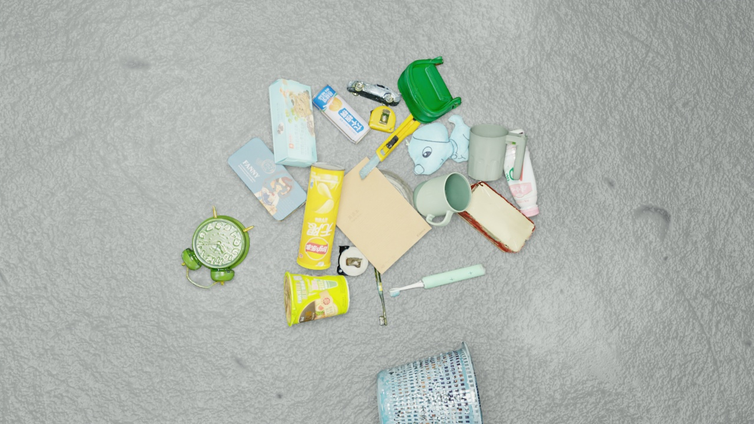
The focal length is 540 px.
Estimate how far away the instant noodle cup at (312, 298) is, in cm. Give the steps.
Edge pixels: (284, 298), (349, 298)
Real size ≈ 13.5 cm
Size in pixels = 349 - 284 = 65 px
Distance = focal length × real size / size in pixels = 540 × 13.5 / 65 = 112.2 cm
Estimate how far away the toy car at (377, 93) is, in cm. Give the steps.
Edge pixels: (348, 83), (400, 100)
Real size ≈ 12.0 cm
Size in pixels = √((400 - 348)² + (100 - 83)²) = 55 px
Distance = focal length × real size / size in pixels = 540 × 12.0 / 55 = 117.8 cm
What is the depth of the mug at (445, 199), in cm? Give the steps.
Edge pixels: (413, 199), (471, 199)
Real size ≈ 12.4 cm
Size in pixels = 471 - 413 = 58 px
Distance = focal length × real size / size in pixels = 540 × 12.4 / 58 = 115.4 cm
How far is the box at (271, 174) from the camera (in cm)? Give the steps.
Edge pixels: (241, 147), (294, 210)
Real size ≈ 17.3 cm
Size in pixels = √((294 - 241)² + (210 - 147)²) = 82 px
Distance = focal length × real size / size in pixels = 540 × 17.3 / 82 = 113.9 cm
